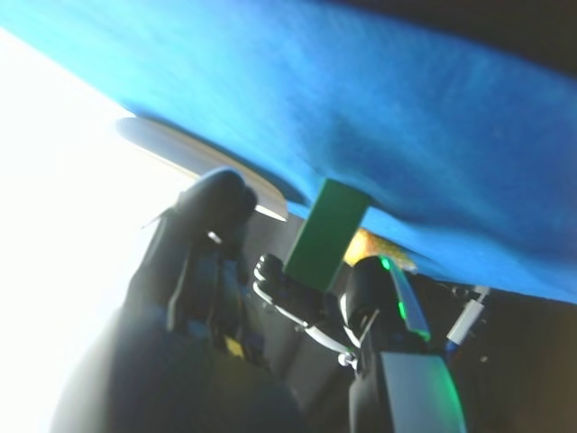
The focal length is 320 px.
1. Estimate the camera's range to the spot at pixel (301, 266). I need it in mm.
It's 149 mm away.
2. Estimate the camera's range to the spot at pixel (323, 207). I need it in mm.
It's 149 mm away.
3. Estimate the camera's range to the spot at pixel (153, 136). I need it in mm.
It's 205 mm away.
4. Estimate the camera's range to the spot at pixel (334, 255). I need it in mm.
It's 146 mm away.
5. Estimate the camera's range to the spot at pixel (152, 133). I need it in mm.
It's 206 mm away.
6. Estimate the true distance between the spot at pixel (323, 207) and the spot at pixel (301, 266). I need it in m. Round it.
The distance is about 0.03 m.
